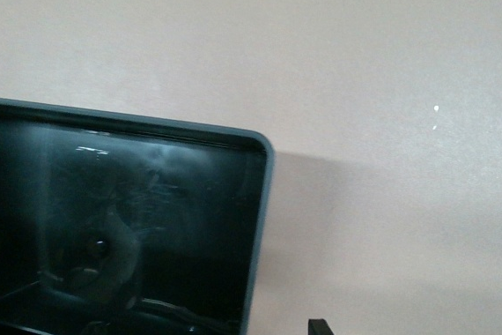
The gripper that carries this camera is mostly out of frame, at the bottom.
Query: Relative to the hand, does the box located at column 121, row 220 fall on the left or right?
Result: Left.
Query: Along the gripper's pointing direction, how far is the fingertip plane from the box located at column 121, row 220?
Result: 16.1 centimetres.
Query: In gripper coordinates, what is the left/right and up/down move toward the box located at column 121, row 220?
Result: 9.0 centimetres to the left, then 2.4 centimetres up.
